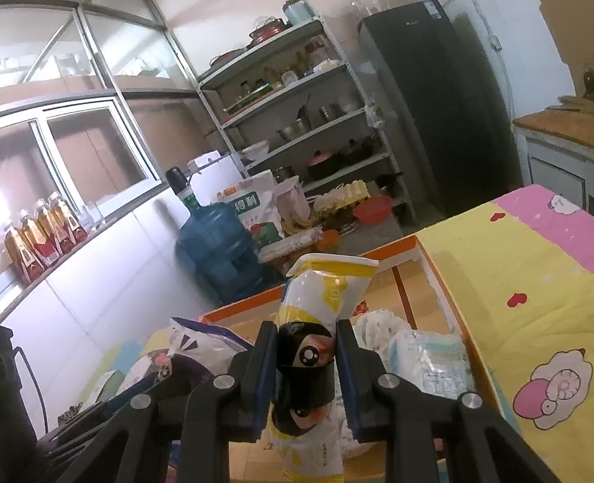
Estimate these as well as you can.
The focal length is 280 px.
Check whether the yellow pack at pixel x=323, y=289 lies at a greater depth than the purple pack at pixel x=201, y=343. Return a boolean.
false

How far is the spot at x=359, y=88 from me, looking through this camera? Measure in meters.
1.56 meters

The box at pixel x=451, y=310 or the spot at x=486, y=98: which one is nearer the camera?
the box at pixel x=451, y=310

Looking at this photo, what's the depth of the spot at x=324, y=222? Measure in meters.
1.36 meters

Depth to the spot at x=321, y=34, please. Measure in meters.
1.69 meters

